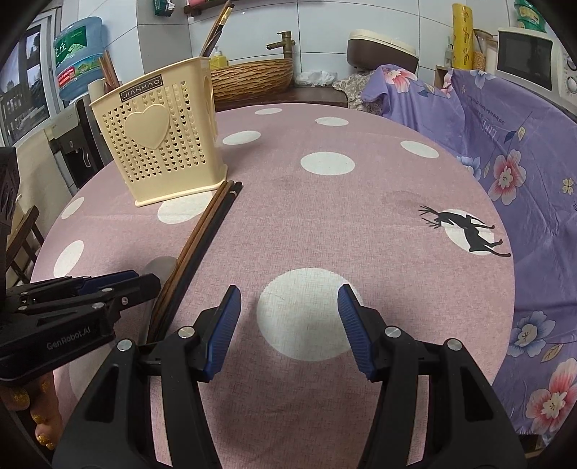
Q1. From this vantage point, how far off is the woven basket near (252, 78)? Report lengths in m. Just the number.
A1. 0.609

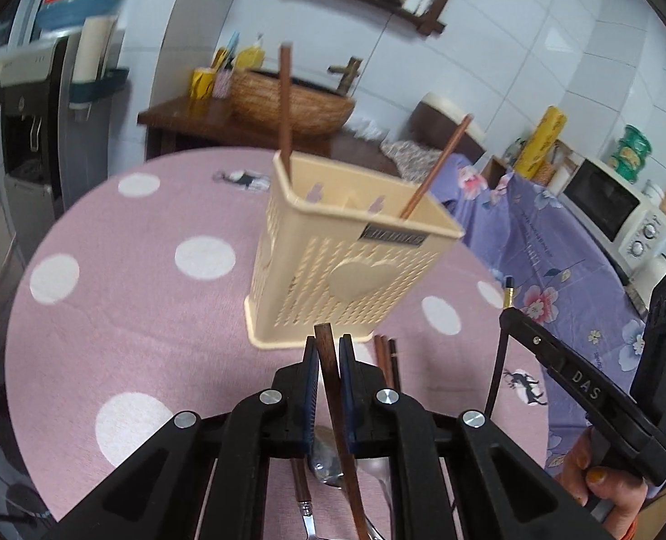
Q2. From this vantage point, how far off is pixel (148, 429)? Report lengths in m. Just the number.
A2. 0.147

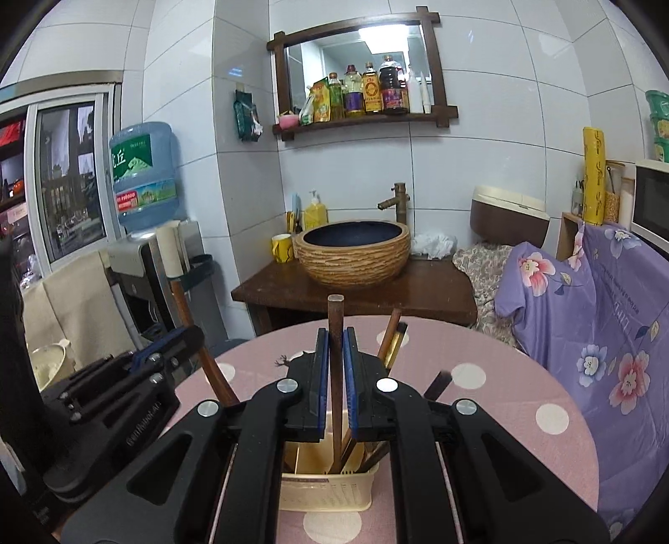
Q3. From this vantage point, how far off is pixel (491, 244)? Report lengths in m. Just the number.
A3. 0.777

